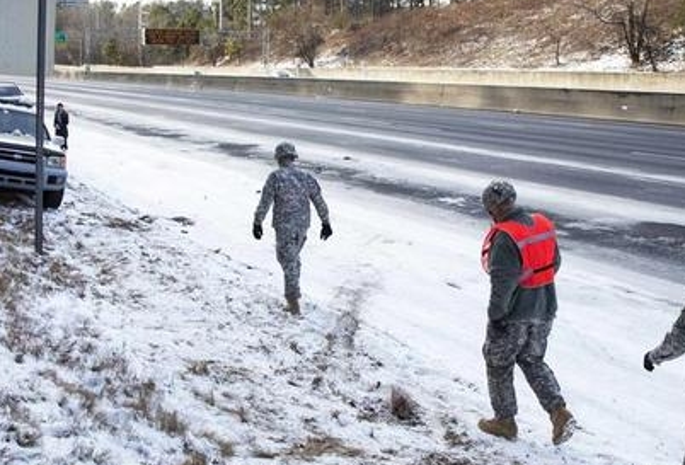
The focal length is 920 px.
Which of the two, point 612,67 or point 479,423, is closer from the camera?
point 479,423

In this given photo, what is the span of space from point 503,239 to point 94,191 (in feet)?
40.0

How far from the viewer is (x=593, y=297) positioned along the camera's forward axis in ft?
34.0

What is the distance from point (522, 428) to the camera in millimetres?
6771

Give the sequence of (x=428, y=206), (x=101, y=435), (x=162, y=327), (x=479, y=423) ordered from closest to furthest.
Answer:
(x=101, y=435)
(x=479, y=423)
(x=162, y=327)
(x=428, y=206)

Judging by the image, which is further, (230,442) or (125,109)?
(125,109)

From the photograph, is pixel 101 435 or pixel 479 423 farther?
pixel 479 423

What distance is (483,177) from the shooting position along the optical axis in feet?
63.0

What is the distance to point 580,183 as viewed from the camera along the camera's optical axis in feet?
60.3

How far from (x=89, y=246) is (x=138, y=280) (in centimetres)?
200

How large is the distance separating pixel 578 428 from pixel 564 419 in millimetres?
571

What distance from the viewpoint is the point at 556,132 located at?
1156 inches

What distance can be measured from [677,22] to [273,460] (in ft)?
158

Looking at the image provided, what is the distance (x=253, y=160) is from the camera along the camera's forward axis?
72.5ft

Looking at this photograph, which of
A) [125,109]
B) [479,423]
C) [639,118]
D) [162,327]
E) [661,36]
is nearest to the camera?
[479,423]

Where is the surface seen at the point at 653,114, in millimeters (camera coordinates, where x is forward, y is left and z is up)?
(33015, -11274, 4264)

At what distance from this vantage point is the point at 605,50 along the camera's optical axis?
5690 cm

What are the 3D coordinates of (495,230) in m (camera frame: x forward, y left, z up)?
(6.18, -1.03, 0.01)

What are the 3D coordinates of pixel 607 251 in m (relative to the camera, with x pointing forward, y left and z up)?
(12.62, -3.67, -0.26)

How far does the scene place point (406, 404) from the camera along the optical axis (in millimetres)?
6820

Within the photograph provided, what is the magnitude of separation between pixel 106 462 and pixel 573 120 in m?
32.1

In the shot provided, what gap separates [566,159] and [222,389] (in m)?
16.7

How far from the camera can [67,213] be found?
1384 centimetres
